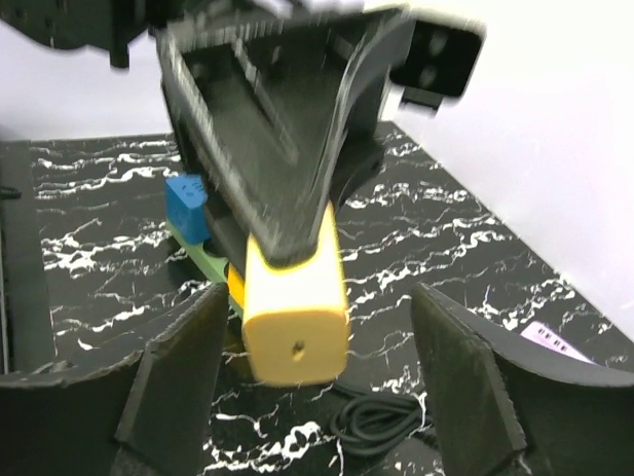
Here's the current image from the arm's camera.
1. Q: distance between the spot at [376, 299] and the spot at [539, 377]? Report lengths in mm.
467 mm
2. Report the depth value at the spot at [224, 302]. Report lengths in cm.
14.7 cm
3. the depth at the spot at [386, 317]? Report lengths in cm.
50.9 cm
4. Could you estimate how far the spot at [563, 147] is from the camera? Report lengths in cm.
62.2 cm
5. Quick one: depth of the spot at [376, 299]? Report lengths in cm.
52.6 cm
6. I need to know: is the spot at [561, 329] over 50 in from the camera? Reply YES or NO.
NO
